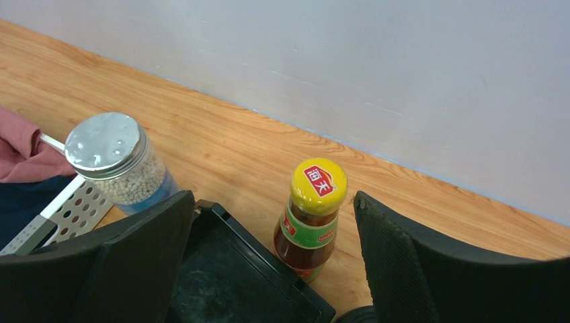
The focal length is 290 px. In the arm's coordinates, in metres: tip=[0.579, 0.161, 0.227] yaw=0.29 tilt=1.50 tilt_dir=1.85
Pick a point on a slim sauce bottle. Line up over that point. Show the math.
Slim sauce bottle: pixel (307, 225)
Going straight down, the gripper lands at: (269, 265)
Offset right in the image ≈ 0.024 m
Offset up in the image ≈ 0.002 m
Image right, in the arm's axes = (cos(yaw), sin(yaw)) = (cos(0.29), sin(0.29)) = (0.958, 0.286)
Image up, in the arm's axes = (-sin(yaw), cos(yaw)) = (-0.286, 0.958)
Move = offset right * image right + offset up * image up = 0.024 * (0.958, 0.286) + 0.002 * (-0.286, 0.958) = (0.022, 0.009) m
Target = tip + move = (0.579, 0.161) + (0.022, 0.009) = (0.601, 0.170) m
Length of the move = sqrt(0.022^2 + 0.009^2) = 0.024 m
Lined up to begin with (within 0.02 m)? 0.024 >= 0.02, so no
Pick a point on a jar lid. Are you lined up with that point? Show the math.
Jar lid: pixel (319, 182)
Going straight down, the gripper lands at: (269, 265)
Offset right in the image ≈ 0.027 m
Offset up in the image ≈ 0.014 m
Image right, in the arm's axes = (cos(yaw), sin(yaw)) = (cos(0.29), sin(0.29)) = (0.958, 0.286)
Image up, in the arm's axes = (-sin(yaw), cos(yaw)) = (-0.286, 0.958)
Move = offset right * image right + offset up * image up = 0.027 * (0.958, 0.286) + 0.014 * (-0.286, 0.958) = (0.022, 0.021) m
Target = tip + move = (0.579, 0.161) + (0.022, 0.021) = (0.601, 0.182) m
Length of the move = sqrt(0.022^2 + 0.021^2) = 0.030 m
Lined up (within 0.02 m)? 0.030 >= 0.02, so no
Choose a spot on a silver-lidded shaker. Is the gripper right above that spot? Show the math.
Silver-lidded shaker: pixel (111, 155)
Going straight down, the gripper lands at: (269, 265)
Offset right in the image ≈ -0.121 m
Offset up in the image ≈ 0.059 m
Image right, in the arm's axes = (cos(yaw), sin(yaw)) = (cos(0.29), sin(0.29)) = (0.958, 0.286)
Image up, in the arm's axes = (-sin(yaw), cos(yaw)) = (-0.286, 0.958)
Move = offset right * image right + offset up * image up = -0.121 * (0.958, 0.286) + 0.059 * (-0.286, 0.958) = (-0.133, 0.022) m
Target = tip + move = (0.579, 0.161) + (-0.133, 0.022) = (0.446, 0.183) m
Length of the move = sqrt((-0.133)^2 + 0.022^2) = 0.135 m
Lined up (within 0.02 m)? 0.135 >= 0.02, so no
